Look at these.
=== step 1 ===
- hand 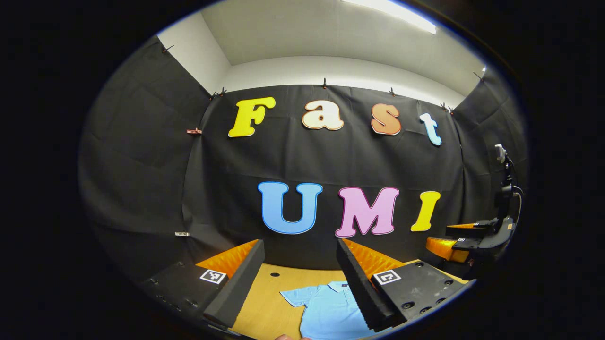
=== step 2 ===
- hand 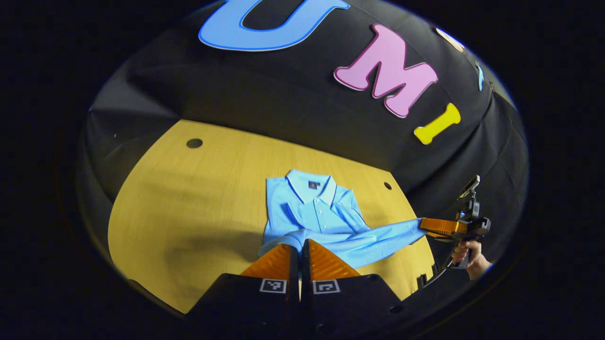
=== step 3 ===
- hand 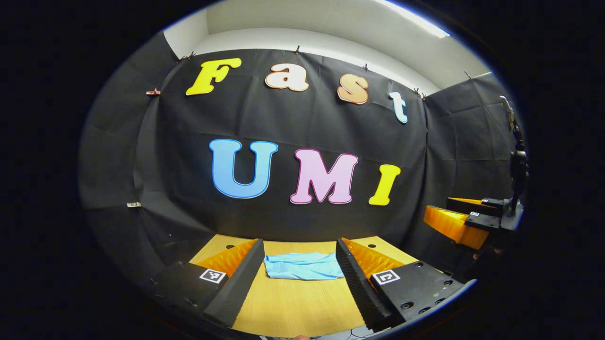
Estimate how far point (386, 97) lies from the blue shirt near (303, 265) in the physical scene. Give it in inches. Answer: 51.0
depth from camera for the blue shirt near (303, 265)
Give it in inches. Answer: 24.9
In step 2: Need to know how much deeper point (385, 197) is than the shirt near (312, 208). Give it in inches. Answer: 7.9
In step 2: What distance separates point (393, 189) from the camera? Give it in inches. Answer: 27.0
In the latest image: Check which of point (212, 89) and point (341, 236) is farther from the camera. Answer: point (341, 236)
